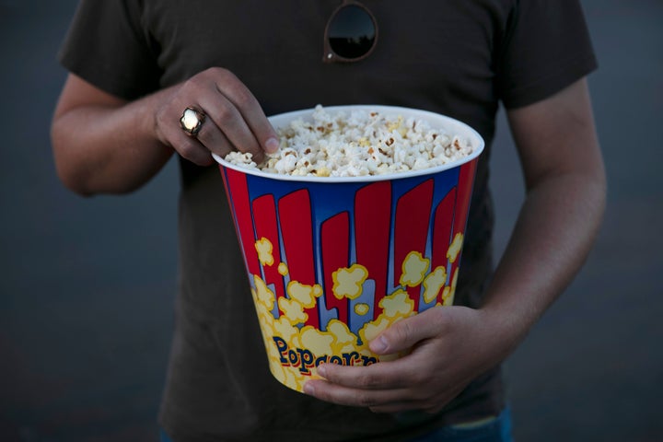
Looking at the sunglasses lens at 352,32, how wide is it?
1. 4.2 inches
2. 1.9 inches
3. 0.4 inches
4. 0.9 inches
2

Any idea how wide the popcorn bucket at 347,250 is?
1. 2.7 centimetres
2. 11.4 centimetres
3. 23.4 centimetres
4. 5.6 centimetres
3

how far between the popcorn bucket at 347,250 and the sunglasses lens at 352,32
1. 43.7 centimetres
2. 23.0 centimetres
2

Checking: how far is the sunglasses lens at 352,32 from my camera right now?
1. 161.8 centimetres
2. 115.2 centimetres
2

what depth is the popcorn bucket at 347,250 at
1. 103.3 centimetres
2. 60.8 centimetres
1

